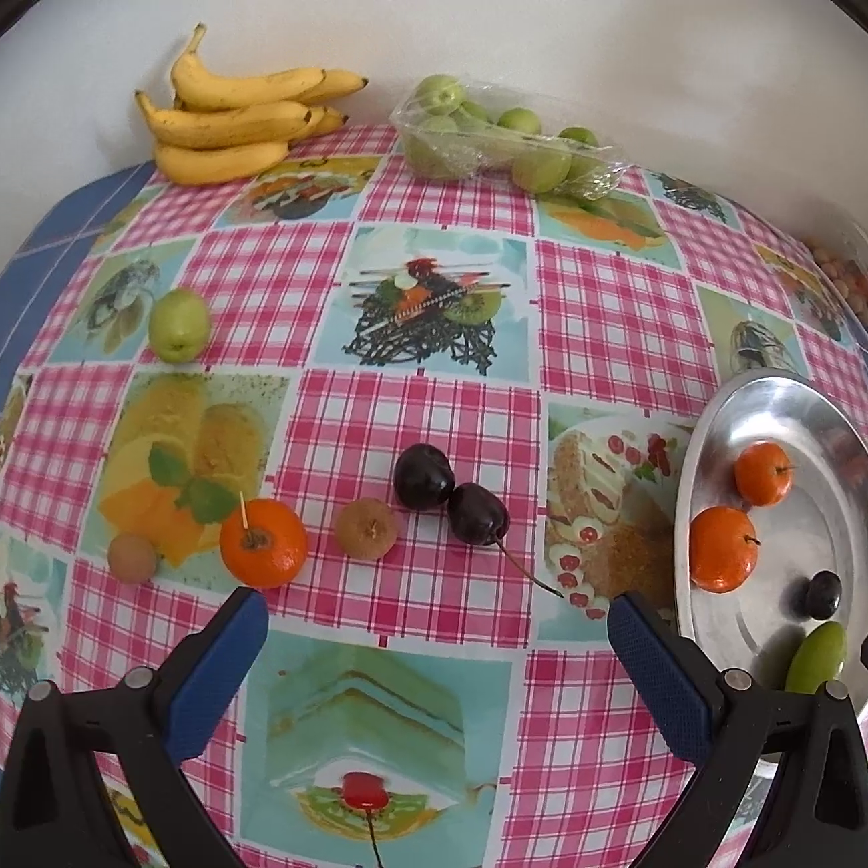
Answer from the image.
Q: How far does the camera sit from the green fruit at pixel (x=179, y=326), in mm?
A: ~181 mm
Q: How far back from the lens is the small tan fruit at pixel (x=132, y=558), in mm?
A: ~150 mm
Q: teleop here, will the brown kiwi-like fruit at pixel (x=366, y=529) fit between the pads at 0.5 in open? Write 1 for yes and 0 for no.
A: 0
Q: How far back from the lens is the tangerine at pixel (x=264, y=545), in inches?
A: ~5.7 in
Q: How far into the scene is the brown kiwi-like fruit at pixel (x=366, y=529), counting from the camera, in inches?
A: ~6.2 in
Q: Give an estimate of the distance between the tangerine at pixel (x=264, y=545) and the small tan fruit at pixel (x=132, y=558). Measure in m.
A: ~0.077 m
